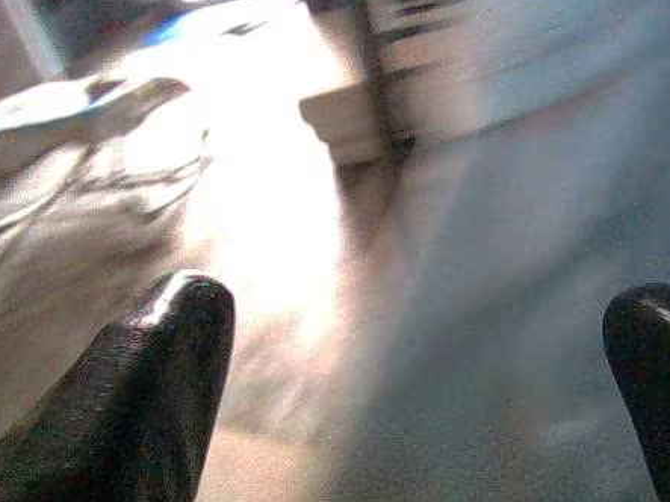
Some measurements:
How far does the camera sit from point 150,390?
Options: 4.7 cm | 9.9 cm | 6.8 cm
6.8 cm
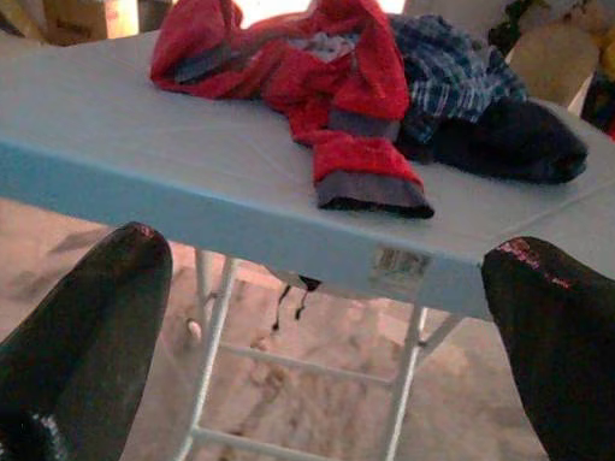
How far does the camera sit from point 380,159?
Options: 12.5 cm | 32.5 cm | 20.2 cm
32.5 cm
